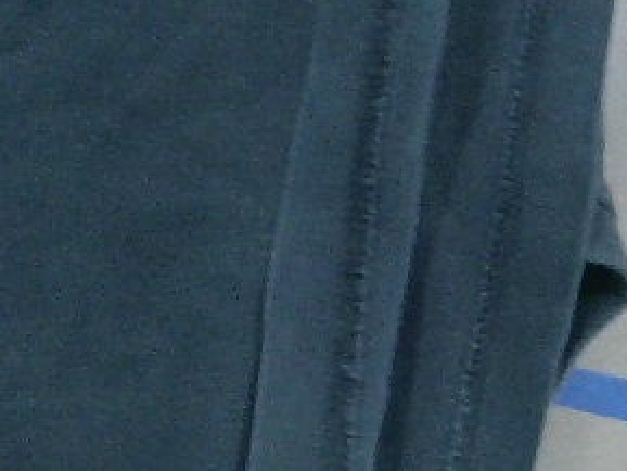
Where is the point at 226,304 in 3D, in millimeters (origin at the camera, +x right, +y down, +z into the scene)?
(-19, 15, 223)

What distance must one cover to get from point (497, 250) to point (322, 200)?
0.041 metres

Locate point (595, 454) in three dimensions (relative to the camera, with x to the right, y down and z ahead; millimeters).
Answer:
(68, 52, 234)

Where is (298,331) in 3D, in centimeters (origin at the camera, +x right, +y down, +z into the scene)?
(-0.3, 2.1, 22.2)

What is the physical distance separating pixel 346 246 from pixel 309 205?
0.012 metres

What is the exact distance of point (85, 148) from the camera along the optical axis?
0.224 meters

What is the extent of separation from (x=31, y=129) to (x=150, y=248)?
0.119ft

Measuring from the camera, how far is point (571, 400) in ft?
0.770

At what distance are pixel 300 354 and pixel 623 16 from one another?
0.111 metres

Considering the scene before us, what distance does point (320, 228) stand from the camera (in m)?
0.224

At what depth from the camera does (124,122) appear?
0.738ft

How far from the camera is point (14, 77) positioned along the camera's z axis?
8.83 inches

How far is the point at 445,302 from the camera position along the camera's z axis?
222mm

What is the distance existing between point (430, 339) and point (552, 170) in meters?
0.046

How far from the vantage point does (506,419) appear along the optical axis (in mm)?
221

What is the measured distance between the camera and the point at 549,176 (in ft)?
0.730

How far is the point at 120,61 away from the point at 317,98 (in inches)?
1.73

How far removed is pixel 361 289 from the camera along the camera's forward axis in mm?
222
